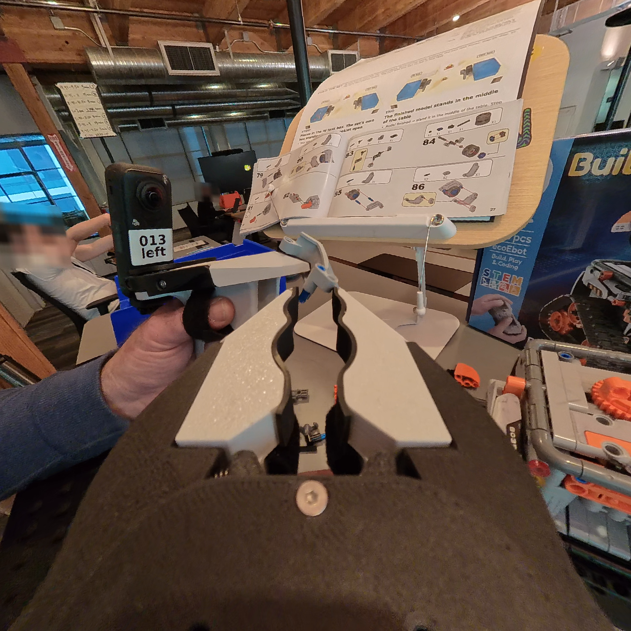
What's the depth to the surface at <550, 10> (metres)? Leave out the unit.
4.23
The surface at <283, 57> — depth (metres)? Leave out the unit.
4.12
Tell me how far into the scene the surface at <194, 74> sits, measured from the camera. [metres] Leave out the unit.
3.56
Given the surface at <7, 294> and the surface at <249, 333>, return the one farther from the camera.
surface at <7, 294>
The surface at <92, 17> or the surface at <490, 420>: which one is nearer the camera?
surface at <490, 420>
